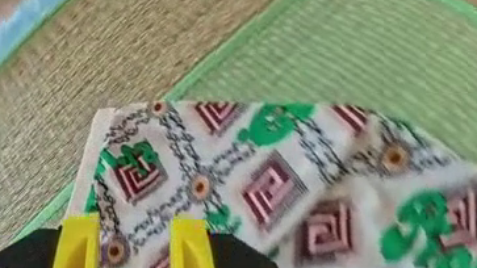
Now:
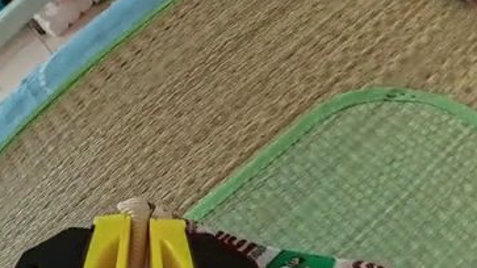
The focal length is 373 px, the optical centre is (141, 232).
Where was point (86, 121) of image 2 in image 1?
[80, 30]
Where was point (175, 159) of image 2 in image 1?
[164, 46]
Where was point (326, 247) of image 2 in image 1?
[306, 97]
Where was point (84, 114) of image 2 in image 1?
[79, 25]
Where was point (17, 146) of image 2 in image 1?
[15, 61]
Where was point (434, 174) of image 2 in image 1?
[401, 35]
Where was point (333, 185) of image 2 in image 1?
[308, 49]
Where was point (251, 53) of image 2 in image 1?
out of view
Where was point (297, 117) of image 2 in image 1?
[273, 2]
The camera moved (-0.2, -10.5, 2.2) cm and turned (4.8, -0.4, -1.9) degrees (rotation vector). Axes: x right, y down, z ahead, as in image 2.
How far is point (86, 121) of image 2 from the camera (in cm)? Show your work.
In image 1: (80, 30)
Lens distortion: too large to triangulate
Depth ≈ 51.2 cm
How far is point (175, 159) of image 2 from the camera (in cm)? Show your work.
In image 1: (164, 46)
Lens distortion: too large to triangulate
Depth ≈ 41.5 cm
